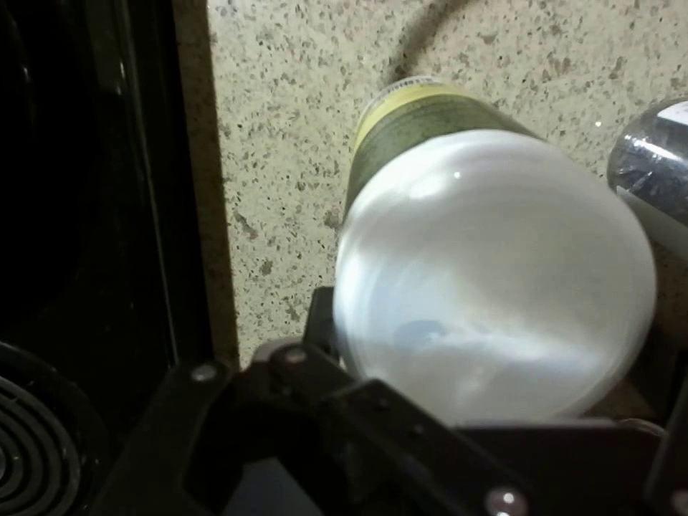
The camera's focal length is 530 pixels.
Operator: What is the depth value of the point at [90, 487]? [cm]
Robot: 35.9
Operator: Now find how far the point at [317, 368] is from the point at [682, 48]. [cm]
Robot: 31.0
Operator: So how far away from us is the point at [351, 79] in this picture? [cm]
Robot: 31.0
Operator: Tell me how far it is between the point at [565, 117] and the point at [351, 79]. [cm]
Robot: 13.2
Operator: Give me the range from the camera to the point at [363, 97]. [cm]
Robot: 31.4
Operator: Less than 20 cm between the lens and the point at [682, 48]?
Robot: nope
Operator: Find the distance between the point at [451, 185] and the point at [90, 487]. [cm]
Robot: 34.6
Operator: Say the depth of the point at [317, 368]. [cm]
Robot: 11.3
